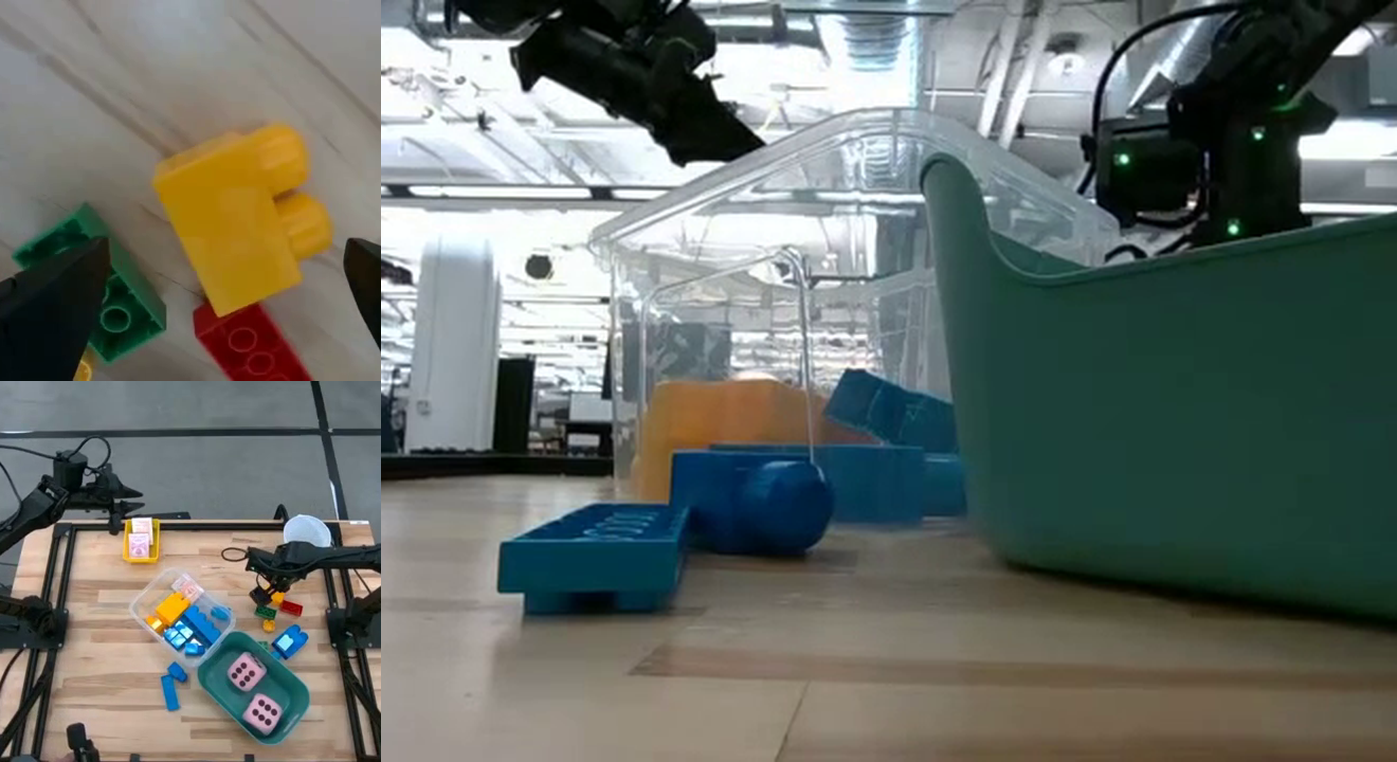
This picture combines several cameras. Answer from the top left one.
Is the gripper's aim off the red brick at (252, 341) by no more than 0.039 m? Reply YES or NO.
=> NO
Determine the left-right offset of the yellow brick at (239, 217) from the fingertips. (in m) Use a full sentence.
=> The lateral shift required before the jaws line up with the yellow brick at (239, 217) is 0.005 m to the right.
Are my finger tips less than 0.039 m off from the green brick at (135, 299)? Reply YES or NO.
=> NO
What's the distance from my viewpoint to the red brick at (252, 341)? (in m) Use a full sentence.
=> The red brick at (252, 341) is at a depth of 0.155 m.
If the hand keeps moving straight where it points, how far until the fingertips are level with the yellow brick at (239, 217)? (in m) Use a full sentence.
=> Along the gripper's pointing direction, the yellow brick at (239, 217) lies ahead of the fingertips by 0.021 m.
